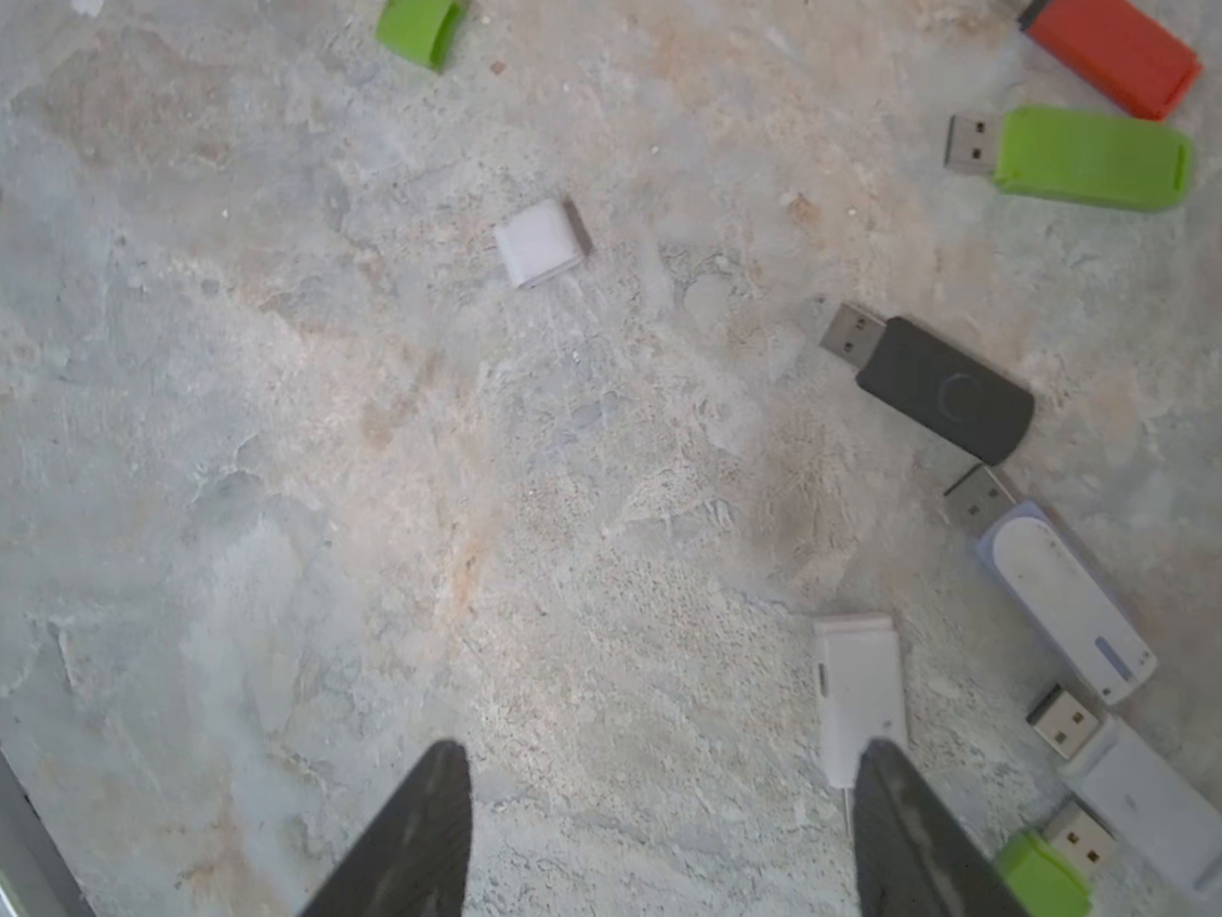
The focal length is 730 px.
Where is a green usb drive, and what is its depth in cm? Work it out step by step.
Location: (1088, 158)
Edge pixels: (949, 139), (1190, 171)
Span in pixels = √((1190 − 949)² + (171 − 139)²) = 243 px
True span ≈ 5.7 cm
Depth = focal length × true span ÷ span in pixels = 730 × 5.7 ÷ 243 = 17.1 cm
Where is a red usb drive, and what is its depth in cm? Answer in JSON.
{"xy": [1131, 59], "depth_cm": 17.8}
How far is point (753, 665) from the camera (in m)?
0.190
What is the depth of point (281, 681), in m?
0.198
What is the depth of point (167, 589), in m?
0.201
